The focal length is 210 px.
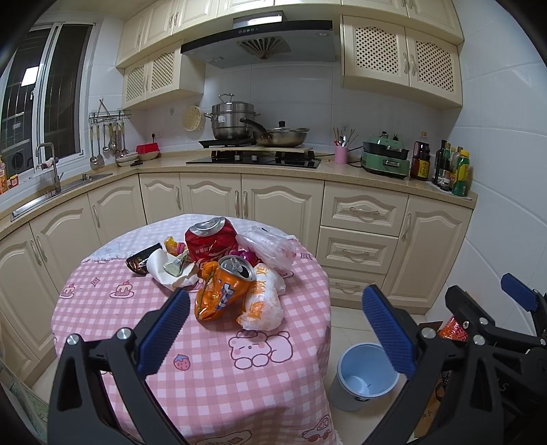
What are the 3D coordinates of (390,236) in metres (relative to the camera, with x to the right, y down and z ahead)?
(0.568, 0.035, 0.924)

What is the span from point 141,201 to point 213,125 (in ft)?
2.408

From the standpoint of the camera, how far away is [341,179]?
0.889 m

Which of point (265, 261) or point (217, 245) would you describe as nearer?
point (265, 261)

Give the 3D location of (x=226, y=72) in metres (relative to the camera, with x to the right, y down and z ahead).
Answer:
(-0.388, -1.243, 1.302)

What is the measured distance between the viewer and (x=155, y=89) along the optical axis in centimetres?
118.3

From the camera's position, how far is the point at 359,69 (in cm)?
83.6

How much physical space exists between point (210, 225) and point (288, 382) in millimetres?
268

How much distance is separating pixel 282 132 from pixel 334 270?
2.606ft

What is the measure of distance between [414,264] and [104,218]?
182.0cm

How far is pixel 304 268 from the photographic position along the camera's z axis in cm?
39.9

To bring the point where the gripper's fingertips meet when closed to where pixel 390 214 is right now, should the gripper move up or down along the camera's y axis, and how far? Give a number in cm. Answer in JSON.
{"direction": "up", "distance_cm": 10.3}

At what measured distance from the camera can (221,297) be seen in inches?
9.94

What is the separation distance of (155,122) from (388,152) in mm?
2004

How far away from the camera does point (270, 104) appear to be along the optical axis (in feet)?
4.386

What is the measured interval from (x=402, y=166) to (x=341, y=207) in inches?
15.69

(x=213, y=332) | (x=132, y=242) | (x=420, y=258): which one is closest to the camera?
(x=213, y=332)

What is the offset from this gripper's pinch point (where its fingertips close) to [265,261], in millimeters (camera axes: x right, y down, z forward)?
(-15, 16, 200)

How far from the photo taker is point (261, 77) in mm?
1266

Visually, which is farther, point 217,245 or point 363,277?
point 363,277

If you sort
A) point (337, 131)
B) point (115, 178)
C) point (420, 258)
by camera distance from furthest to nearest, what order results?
point (337, 131), point (115, 178), point (420, 258)

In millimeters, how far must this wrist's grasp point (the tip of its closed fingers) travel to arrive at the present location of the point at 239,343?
168

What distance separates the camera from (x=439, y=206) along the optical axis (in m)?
0.786

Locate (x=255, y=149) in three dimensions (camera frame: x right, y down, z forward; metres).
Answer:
(-0.104, -0.426, 1.072)

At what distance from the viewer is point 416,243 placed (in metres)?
0.895

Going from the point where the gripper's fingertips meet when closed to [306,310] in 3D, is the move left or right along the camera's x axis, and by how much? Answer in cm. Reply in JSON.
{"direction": "right", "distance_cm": 4.7}

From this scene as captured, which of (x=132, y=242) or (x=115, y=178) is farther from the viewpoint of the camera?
(x=115, y=178)
